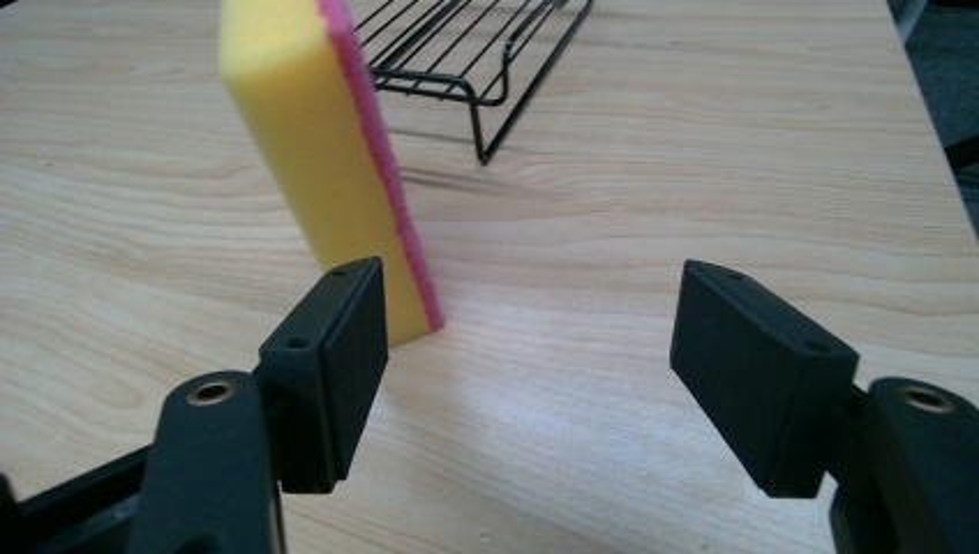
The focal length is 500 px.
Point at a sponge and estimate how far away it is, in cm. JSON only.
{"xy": [294, 68], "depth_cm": 10.5}
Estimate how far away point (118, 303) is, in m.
0.216
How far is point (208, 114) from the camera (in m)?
0.319
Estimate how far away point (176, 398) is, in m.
0.065
